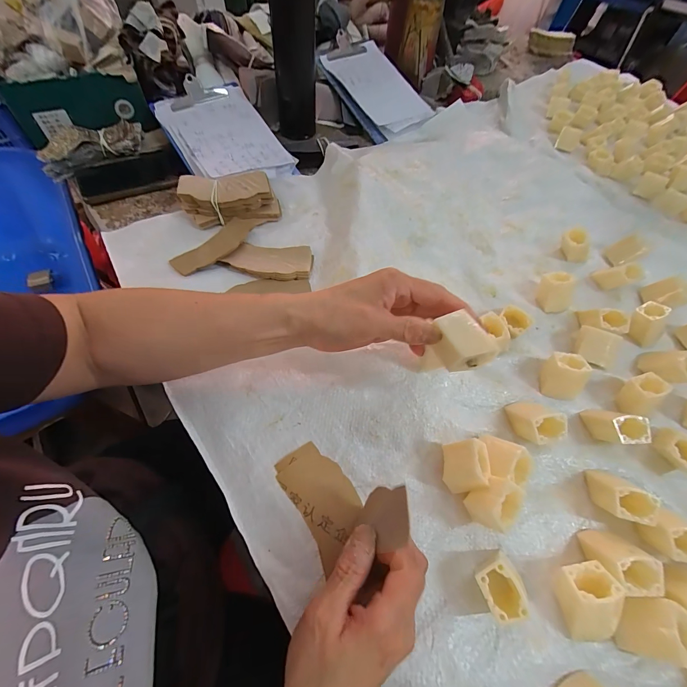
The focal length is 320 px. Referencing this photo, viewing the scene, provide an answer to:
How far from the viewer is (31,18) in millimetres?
432

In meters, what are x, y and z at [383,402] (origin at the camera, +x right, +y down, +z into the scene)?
(0.038, 0.056, 0.308)

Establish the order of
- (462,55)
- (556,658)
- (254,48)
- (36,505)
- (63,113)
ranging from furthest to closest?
(462,55) → (254,48) → (63,113) → (556,658) → (36,505)

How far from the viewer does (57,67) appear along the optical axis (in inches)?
17.76

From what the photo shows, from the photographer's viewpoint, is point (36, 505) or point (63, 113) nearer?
point (36, 505)

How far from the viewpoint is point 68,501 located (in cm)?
20.1

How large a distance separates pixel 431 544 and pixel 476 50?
3.313 ft

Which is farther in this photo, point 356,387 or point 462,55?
point 462,55

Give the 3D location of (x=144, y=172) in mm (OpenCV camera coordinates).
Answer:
(-317, -273, 517)

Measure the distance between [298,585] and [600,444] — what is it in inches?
12.20

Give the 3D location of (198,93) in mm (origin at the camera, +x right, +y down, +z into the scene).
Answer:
(-229, -394, 512)

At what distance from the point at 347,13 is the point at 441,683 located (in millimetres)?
994

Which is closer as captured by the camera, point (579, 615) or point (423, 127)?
point (579, 615)

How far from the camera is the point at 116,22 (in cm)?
49.6

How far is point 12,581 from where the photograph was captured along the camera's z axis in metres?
0.17

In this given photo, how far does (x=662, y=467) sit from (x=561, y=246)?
303 mm

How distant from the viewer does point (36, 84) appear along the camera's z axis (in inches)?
16.92

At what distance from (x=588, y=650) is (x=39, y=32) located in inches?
35.03

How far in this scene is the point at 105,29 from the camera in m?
0.48

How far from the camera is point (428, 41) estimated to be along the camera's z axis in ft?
2.18

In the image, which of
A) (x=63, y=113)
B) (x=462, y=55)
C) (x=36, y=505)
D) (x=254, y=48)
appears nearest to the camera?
(x=36, y=505)

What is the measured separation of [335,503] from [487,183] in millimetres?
535

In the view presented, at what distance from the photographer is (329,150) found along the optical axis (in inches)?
20.42
